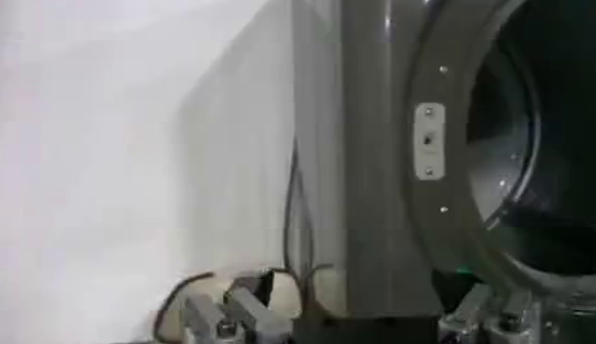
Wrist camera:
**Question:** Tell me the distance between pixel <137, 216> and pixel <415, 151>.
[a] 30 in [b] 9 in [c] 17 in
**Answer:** a

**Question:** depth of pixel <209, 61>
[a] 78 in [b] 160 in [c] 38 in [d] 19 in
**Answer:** c

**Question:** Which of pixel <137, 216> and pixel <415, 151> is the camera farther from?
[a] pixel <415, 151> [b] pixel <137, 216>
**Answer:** b

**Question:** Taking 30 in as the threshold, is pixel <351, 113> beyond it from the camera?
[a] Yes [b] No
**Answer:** b

